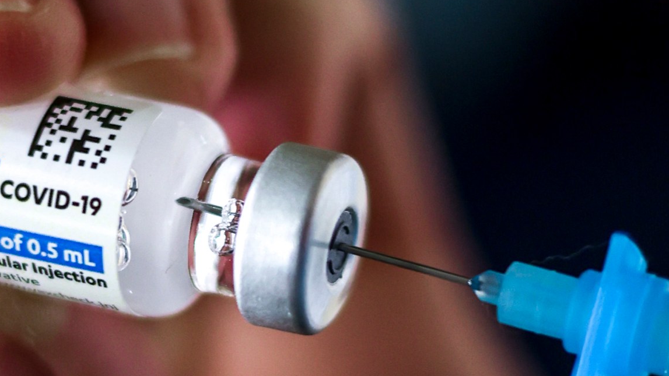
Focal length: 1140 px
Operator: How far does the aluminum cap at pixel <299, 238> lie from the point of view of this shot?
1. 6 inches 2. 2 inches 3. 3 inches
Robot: 3
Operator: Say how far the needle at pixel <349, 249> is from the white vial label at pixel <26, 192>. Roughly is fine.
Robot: 1 inch
